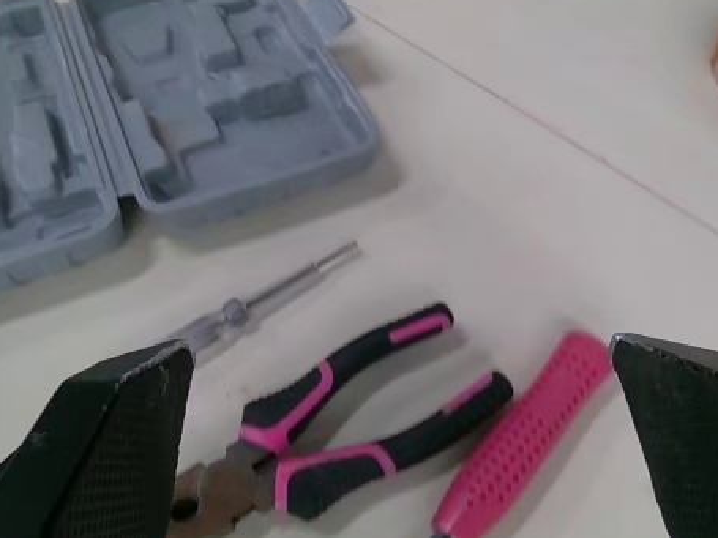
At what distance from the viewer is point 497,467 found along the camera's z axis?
8.43 inches

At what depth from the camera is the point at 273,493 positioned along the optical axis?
0.210m

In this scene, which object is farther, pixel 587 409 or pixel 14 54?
pixel 14 54

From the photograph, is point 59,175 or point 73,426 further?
point 59,175

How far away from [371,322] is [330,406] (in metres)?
0.042

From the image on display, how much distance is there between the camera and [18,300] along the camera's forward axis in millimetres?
262

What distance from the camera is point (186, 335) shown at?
0.252 metres

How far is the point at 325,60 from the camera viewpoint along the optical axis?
0.343 m

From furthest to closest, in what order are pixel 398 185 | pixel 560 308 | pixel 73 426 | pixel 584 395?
pixel 398 185 → pixel 560 308 → pixel 584 395 → pixel 73 426

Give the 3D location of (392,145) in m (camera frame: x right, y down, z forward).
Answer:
(0.017, -0.064, 0.328)

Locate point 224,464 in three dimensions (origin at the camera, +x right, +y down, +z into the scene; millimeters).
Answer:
(-46, 68, 211)

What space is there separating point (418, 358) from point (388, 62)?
19.5cm

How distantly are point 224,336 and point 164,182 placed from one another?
9.2 centimetres

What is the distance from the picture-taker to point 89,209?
297 millimetres

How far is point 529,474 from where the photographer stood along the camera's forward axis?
217mm

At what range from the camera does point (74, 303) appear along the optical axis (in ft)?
0.862

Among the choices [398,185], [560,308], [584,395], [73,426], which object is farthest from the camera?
[398,185]

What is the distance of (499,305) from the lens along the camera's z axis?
0.269m

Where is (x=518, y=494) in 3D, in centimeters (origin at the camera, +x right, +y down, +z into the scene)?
(5.6, 7.9, 21.3)

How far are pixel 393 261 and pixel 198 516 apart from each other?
137 mm

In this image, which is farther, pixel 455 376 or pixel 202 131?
pixel 202 131

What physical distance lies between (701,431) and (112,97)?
0.320 meters

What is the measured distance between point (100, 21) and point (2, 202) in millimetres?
145
